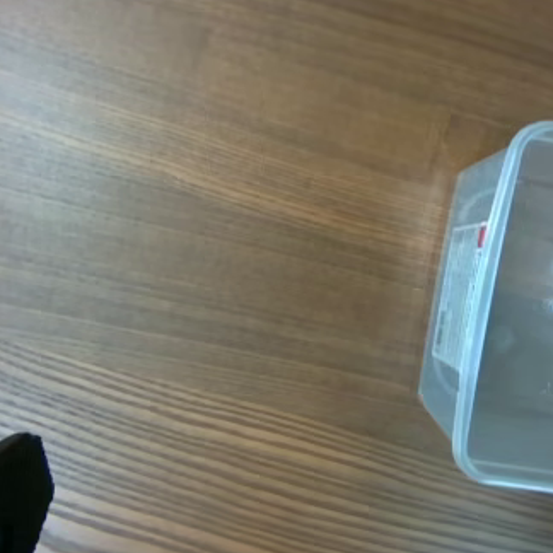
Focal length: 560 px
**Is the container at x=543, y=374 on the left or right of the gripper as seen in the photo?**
Right

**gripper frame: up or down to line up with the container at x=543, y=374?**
Down

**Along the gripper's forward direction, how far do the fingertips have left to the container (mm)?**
Roughly 240 millimetres

